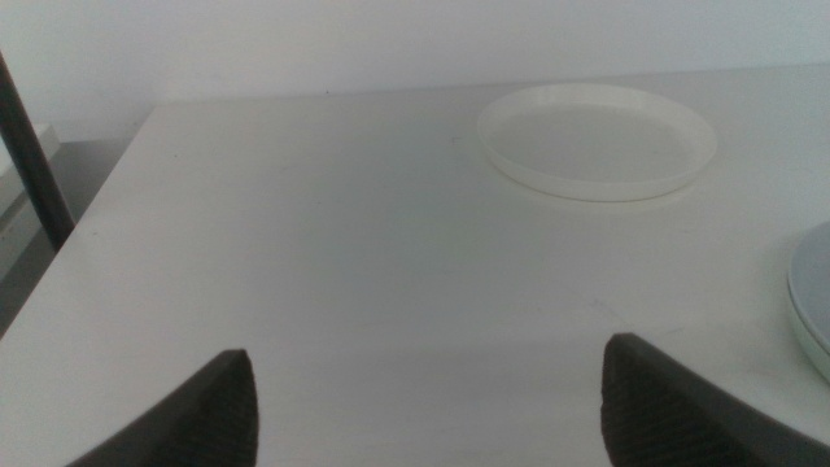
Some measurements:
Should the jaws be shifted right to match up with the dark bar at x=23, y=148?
No
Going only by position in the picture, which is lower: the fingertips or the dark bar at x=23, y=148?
The fingertips
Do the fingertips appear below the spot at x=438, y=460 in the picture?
No
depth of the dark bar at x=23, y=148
15.0 inches
